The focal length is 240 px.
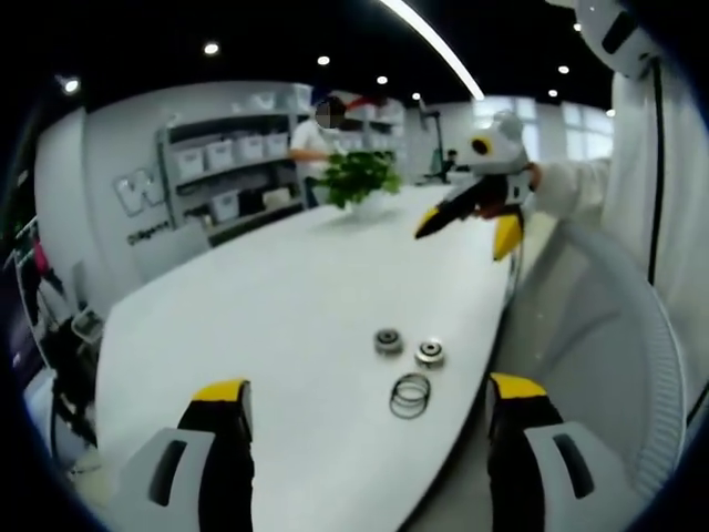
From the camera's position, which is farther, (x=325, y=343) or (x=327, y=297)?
(x=327, y=297)

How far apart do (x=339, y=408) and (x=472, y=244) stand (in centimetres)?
56.7

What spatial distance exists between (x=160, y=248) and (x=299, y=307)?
1025 millimetres

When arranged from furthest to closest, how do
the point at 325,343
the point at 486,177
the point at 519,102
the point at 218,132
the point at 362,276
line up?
the point at 519,102 > the point at 218,132 > the point at 362,276 > the point at 325,343 > the point at 486,177

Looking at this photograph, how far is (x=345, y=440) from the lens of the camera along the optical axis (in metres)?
0.203

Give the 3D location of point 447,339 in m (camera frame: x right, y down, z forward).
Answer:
(0.125, 0.100, 0.322)

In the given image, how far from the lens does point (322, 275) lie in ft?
1.872

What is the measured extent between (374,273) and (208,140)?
2685 mm

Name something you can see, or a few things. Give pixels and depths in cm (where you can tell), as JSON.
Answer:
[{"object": "wall", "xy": [100, 155]}, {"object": "plant", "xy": [360, 176], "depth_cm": 86.3}, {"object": "metal wheels", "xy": [431, 353], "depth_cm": 27.8}, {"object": "rubber rings", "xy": [410, 395]}]

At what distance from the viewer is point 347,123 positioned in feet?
10.523

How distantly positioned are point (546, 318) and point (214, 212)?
2.598 metres

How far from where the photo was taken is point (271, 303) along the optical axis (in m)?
0.478

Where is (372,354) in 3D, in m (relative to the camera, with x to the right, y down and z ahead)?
(0.015, 0.116, 0.319)

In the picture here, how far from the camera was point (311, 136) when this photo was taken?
163.9 cm

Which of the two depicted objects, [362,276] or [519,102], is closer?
[362,276]

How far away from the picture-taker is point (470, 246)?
0.616 meters

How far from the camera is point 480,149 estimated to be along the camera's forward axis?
0.228m

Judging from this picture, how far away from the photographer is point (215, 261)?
822mm
